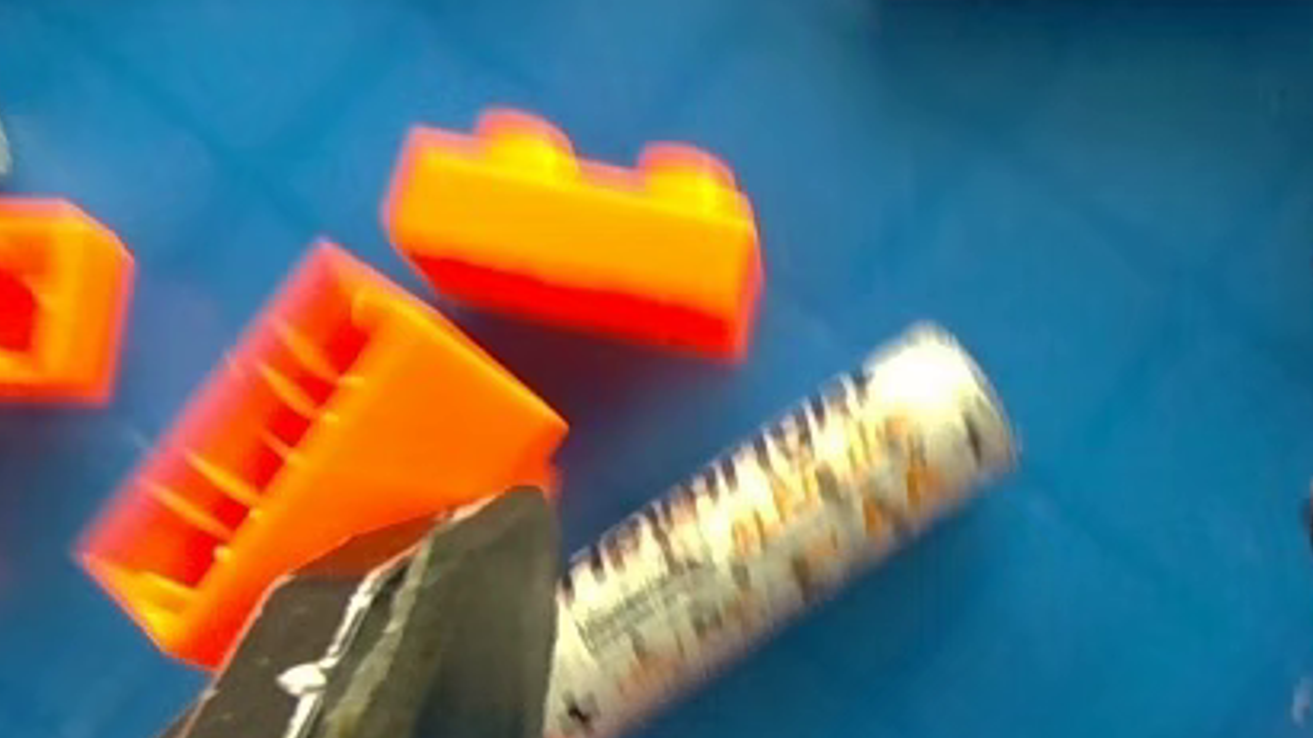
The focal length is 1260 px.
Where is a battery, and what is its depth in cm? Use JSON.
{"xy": [902, 442], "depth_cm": 10.8}
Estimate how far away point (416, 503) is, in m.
0.108
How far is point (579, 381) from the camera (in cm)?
12.0
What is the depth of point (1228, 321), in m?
0.121
